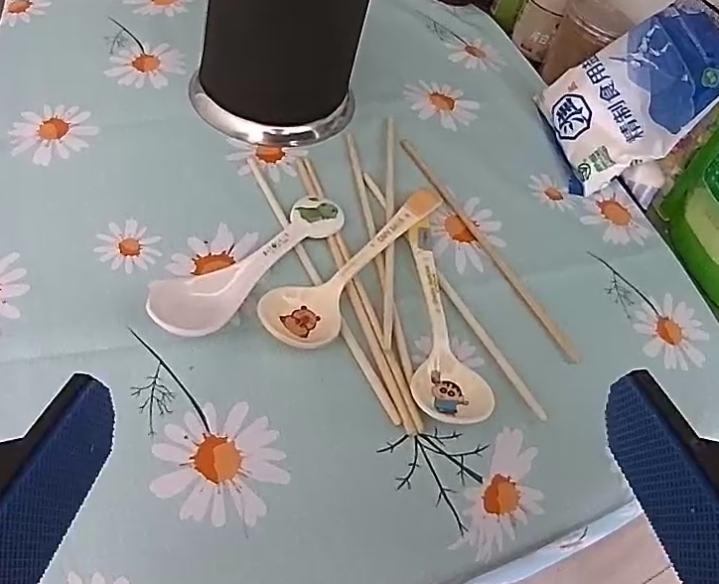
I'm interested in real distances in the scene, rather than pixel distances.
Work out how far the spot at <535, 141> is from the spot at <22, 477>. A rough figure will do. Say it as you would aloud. Four hundred fifty-six millimetres.
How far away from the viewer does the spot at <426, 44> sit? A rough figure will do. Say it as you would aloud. Five hundred twenty millimetres.
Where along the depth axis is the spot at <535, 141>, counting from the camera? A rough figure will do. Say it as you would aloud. Four hundred sixty-six millimetres.
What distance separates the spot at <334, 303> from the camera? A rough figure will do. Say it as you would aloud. Three hundred twenty-eight millimetres.
